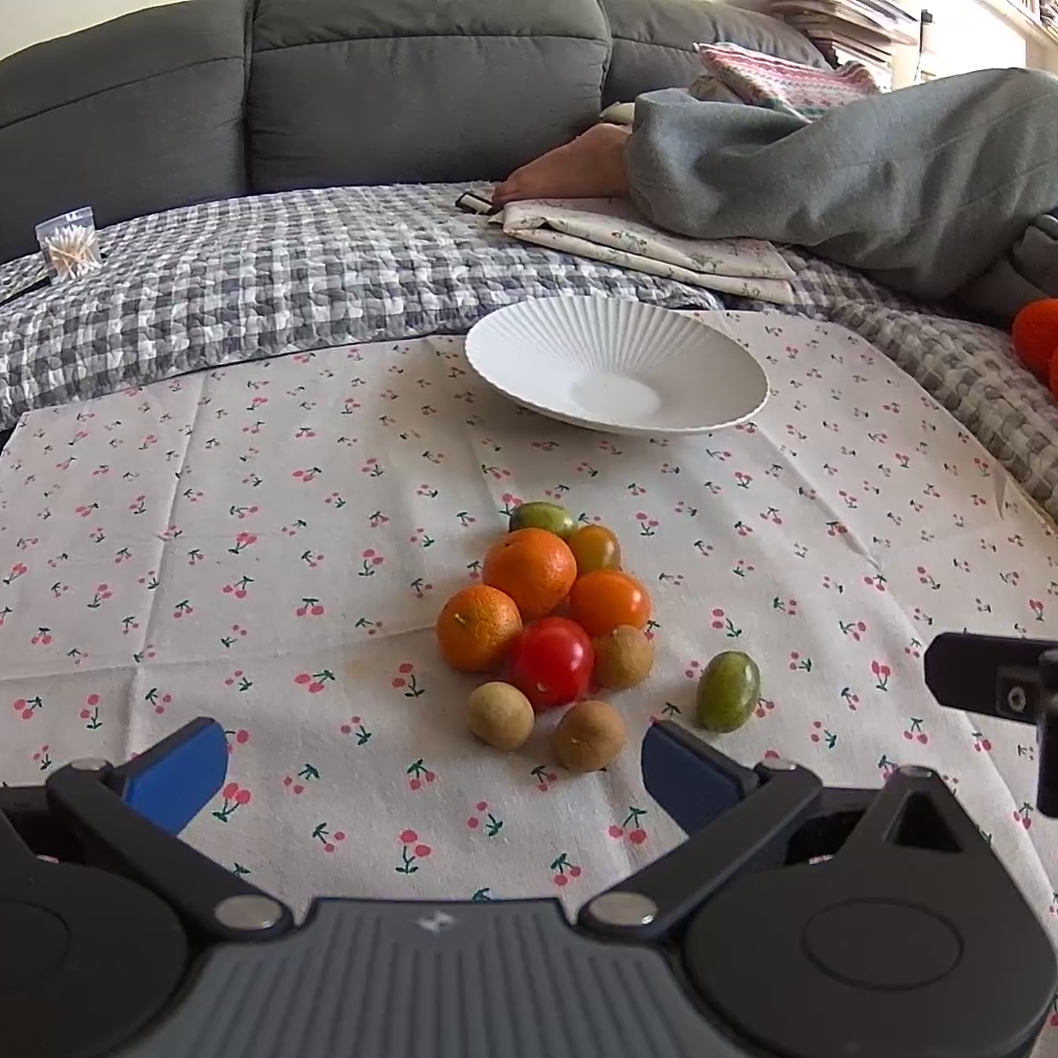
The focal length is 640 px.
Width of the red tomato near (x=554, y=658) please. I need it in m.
0.035 m
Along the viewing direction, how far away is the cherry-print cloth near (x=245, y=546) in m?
0.354 m
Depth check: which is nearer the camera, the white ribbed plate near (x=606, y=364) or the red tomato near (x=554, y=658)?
the red tomato
